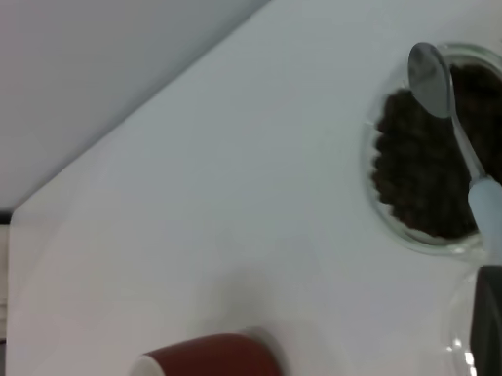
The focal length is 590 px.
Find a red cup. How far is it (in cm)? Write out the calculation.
Pixel: (221, 354)
Edges: (142, 355), (272, 355)
Apparent size = 272 - 142 = 130 px
Physical size ≈ 8.9 cm
Distance from the camera = focal length · physical size / apparent size = 590 · 8.9 / 130 = 40.4 cm
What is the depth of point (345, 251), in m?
0.379
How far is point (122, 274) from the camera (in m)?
0.623
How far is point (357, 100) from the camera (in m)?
0.387
